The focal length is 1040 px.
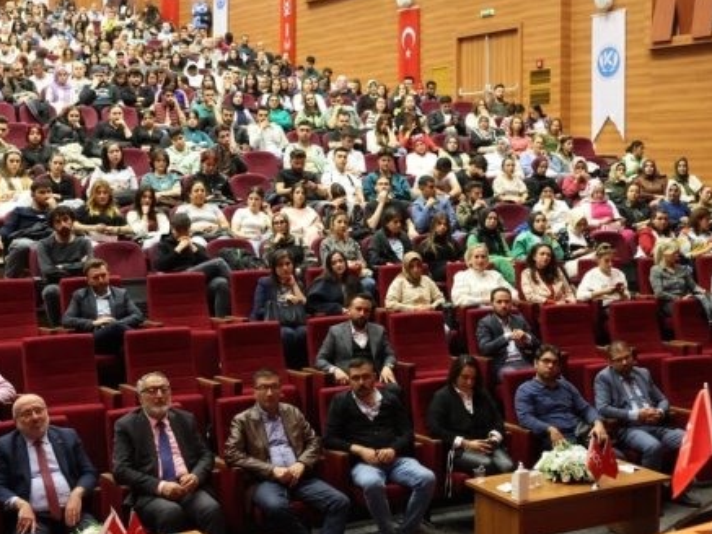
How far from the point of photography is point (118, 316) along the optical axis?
538cm

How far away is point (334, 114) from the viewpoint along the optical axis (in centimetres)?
1067

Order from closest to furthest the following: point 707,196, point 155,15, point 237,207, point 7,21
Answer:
point 237,207 → point 707,196 → point 7,21 → point 155,15

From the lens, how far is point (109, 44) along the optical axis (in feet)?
44.1

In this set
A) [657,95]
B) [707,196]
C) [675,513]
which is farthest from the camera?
[657,95]

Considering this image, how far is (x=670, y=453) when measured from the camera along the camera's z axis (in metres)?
5.04

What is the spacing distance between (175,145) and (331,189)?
4.79ft

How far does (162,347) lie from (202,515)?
49.8 inches

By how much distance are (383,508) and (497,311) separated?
5.83 ft

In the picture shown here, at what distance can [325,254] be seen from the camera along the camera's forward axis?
6.40m

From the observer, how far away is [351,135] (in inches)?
391

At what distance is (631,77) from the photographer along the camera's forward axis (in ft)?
36.6

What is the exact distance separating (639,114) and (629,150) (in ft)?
3.04

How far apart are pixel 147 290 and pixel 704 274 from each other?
399 centimetres

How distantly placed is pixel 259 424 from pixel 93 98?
5.96m

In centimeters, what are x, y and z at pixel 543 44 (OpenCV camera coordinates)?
(216, -256, 1200)

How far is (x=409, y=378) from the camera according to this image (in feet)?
17.5

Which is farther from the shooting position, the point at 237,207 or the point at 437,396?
the point at 237,207

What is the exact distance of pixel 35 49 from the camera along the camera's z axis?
1175 cm

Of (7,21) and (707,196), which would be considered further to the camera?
(7,21)

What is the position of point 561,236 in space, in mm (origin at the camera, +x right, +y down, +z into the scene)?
(1520, -222, 7667)

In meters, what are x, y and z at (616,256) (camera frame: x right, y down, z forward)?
(1.93, -0.08, 7.64)
